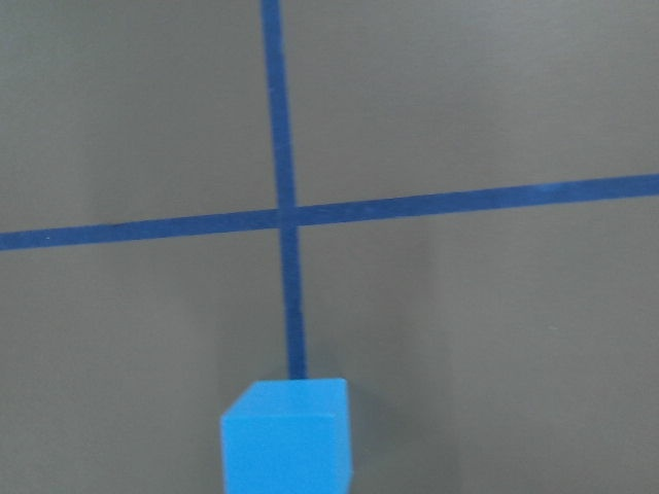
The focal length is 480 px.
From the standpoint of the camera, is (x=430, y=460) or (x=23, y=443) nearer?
(x=430, y=460)

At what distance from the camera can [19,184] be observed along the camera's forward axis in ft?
0.873

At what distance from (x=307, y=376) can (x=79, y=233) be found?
148mm

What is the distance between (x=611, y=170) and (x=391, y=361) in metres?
0.139

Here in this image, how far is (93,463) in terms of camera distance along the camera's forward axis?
0.268m

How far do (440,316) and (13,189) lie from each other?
0.801 ft

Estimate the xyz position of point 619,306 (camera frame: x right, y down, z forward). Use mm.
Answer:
(137, 29, 225)

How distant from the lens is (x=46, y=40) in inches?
10.21

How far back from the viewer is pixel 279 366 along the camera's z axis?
25.0 cm

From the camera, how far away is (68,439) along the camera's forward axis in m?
0.269

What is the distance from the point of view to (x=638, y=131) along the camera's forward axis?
8.69 inches

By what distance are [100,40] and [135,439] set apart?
219 millimetres

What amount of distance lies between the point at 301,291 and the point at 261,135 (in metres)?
0.084

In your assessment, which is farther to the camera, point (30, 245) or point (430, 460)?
point (30, 245)

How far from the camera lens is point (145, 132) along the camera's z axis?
25.4 cm

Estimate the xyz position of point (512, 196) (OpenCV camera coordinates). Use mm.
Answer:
(88, -24, 230)

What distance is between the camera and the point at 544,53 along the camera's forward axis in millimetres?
225

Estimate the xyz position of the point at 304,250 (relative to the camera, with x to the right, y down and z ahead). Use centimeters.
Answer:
(-1.3, 0.3, 24.5)

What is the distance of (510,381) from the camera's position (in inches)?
9.19

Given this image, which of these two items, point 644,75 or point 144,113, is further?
point 144,113

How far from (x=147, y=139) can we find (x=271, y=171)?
7.0 cm
